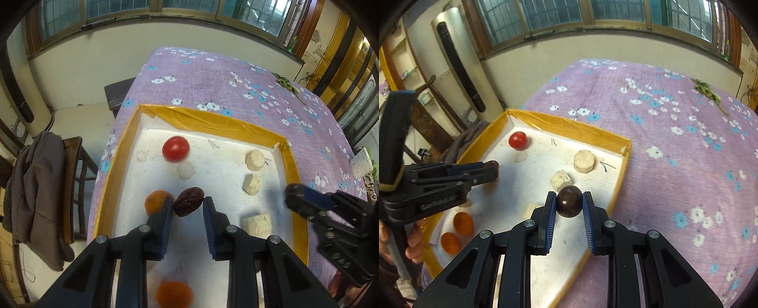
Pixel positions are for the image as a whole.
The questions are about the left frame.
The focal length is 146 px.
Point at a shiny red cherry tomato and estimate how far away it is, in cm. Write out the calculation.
Location: (175, 148)
Opposite edges: (163, 155), (188, 143)
Apparent size = sqrt((188 - 163)^2 + (155 - 143)^2) = 28 px
Real size: about 3.2 cm
Distance = focal length * real size / apparent size = 146 * 3.2 / 28 = 16.7 cm
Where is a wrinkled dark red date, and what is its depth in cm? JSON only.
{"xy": [189, 201], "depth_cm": 11.3}
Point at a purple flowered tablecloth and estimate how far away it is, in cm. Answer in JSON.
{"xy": [213, 78], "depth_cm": 30.5}
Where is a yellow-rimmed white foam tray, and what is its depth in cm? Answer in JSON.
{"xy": [119, 163], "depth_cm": 13.4}
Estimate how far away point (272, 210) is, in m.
0.171
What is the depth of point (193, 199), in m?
0.114
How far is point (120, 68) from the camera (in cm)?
94.4
